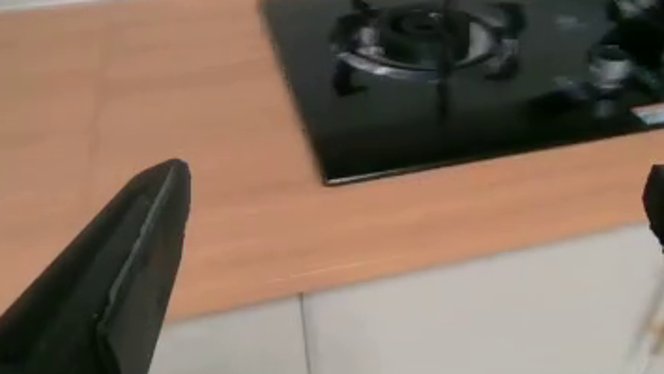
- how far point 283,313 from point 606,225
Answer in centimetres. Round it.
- 26 cm
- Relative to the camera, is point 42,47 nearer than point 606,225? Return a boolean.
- False
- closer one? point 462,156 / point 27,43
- Point 462,156
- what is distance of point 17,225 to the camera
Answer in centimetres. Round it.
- 45 cm
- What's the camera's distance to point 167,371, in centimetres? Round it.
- 49 cm
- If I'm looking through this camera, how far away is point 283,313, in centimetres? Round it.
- 47 cm
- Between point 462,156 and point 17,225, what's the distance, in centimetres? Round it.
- 34 cm
